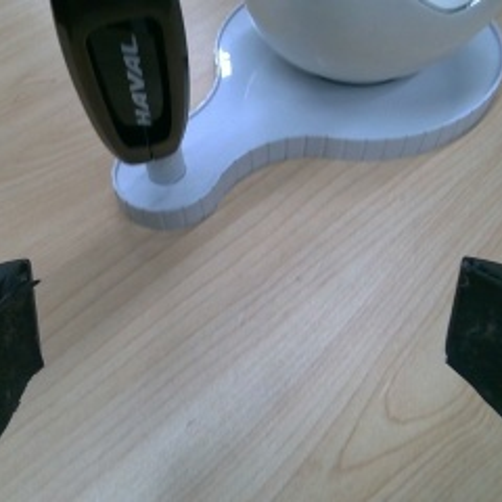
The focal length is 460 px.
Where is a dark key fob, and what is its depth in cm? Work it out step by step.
Position in the image: (122, 72)
Opposite edges: (74, 82), (187, 82)
Apparent size = 187 − 74 = 113 px
Physical size ≈ 4.0 cm
Distance = focal length × physical size ÷ apparent size = 460 × 4.0 ÷ 113 = 16.3 cm
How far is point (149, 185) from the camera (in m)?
0.231
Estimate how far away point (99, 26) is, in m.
0.140
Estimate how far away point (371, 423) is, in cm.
17.2
